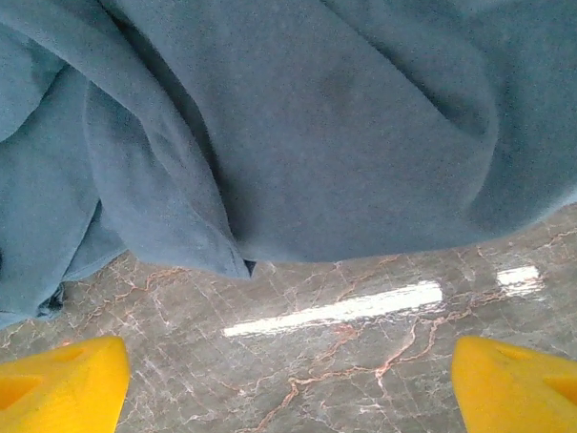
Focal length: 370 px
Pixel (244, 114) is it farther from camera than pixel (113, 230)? No
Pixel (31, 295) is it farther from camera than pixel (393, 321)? Yes
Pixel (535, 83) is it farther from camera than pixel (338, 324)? No
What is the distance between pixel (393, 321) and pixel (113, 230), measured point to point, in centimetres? 15.2 centimeters
